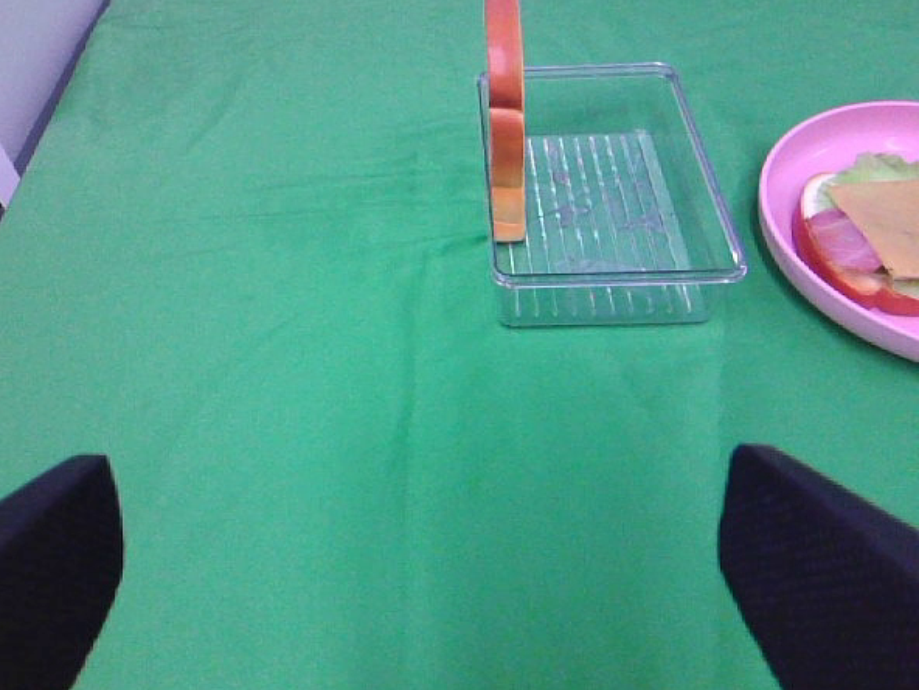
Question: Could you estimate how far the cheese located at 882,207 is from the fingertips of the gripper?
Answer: Around 43.2cm, I'd say.

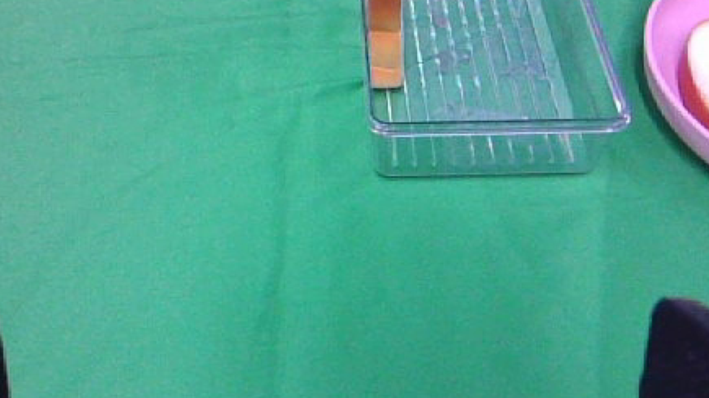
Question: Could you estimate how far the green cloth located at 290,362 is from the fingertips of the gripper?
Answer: Around 26.9cm, I'd say.

